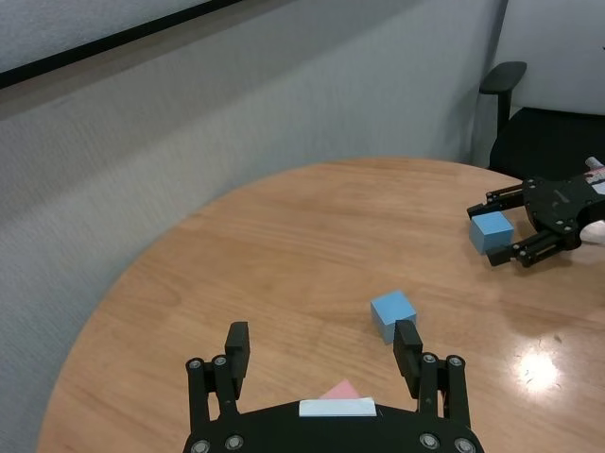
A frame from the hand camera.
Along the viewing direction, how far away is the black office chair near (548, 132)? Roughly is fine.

around 110 centimetres

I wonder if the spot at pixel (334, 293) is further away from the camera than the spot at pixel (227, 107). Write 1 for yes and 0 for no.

0

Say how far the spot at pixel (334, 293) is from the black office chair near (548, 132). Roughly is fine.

around 107 centimetres

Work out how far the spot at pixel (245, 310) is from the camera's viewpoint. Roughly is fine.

around 39 centimetres

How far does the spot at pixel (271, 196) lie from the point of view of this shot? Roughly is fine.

around 54 centimetres

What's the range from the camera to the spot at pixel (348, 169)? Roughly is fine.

around 56 centimetres

